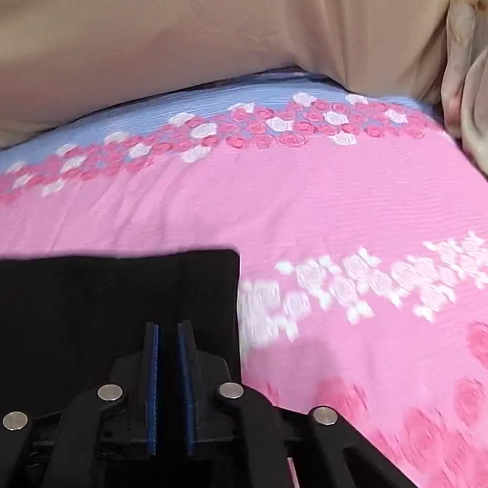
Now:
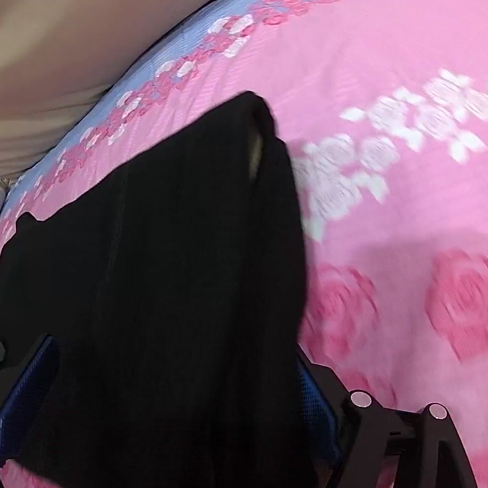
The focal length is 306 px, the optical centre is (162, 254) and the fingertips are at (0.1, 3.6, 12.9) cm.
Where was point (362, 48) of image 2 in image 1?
[305, 209]
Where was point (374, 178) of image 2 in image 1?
[289, 323]
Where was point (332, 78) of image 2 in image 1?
[275, 229]
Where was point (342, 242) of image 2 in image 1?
[261, 366]
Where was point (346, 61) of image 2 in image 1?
[290, 218]
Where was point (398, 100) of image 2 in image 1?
[321, 266]
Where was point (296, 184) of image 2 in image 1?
[237, 316]
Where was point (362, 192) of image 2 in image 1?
[279, 331]
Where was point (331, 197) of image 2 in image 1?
[256, 329]
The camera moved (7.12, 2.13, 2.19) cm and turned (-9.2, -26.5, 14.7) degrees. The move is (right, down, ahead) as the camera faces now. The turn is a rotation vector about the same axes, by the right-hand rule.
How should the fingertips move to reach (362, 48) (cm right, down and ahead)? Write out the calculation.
Same point in image 1: (305, 209)
Lens distortion: too large to triangulate
Depth ≈ 14.4 cm
Right of the camera ≈ 14.2 cm
Down from the camera ≈ -14.6 cm
From the fingertips = (right, down, depth) − fingertips = (14.2, -14.6, 14.4) − (0.1, 3.6, 12.9) = (14.1, -18.2, 1.5) cm
Is that point where the fingertips would close? no
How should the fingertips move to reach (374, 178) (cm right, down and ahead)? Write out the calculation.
Same point in image 1: (289, 323)
Lens distortion: too large to triangulate
Depth ≈ 11.1 cm
Right of the camera ≈ 9.6 cm
Down from the camera ≈ -3.4 cm
From the fingertips = (right, down, depth) − fingertips = (9.6, -3.4, 11.1) − (0.1, 3.6, 12.9) = (9.5, -7.0, -1.8) cm
Is that point where the fingertips would close? no
